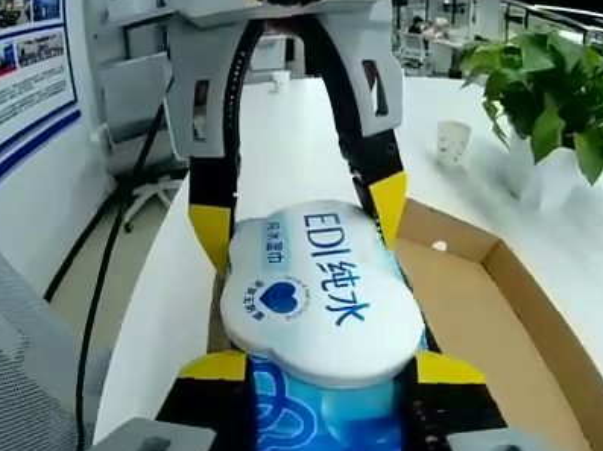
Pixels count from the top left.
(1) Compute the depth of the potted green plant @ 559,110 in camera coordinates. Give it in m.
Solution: 0.311
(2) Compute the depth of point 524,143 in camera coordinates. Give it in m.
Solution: 0.414
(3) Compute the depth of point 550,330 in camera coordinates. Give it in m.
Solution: 0.227
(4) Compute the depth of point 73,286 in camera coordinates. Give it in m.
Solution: 1.406
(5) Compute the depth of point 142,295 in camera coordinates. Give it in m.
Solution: 0.363
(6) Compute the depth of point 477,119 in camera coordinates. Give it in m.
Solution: 0.857
